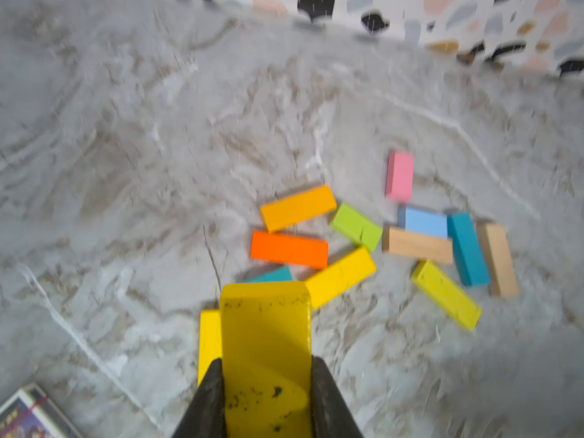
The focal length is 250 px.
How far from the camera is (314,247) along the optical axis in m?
0.299

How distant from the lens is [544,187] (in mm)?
446

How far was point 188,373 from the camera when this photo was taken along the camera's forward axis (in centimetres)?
24.3

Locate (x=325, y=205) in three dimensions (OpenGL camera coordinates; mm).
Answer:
(39, 14, -318)

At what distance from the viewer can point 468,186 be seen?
40.6cm

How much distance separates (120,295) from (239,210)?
15.2 centimetres

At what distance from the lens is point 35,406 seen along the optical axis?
0.654 feet

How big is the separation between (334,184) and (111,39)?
34.1cm

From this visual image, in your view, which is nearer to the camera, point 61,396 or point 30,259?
point 61,396

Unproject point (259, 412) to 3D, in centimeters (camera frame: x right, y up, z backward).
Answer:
(-1.1, -6.0, -8.0)

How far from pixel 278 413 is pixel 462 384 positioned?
1.121ft

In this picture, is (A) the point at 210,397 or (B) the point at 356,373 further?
(B) the point at 356,373

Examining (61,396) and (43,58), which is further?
(43,58)

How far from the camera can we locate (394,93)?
41.8cm

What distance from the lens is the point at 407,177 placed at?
362 millimetres

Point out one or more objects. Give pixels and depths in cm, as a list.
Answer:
- short yellow block (266, 326): 8.0 cm

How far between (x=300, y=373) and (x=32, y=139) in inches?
14.41

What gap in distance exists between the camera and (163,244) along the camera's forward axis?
26.8 cm
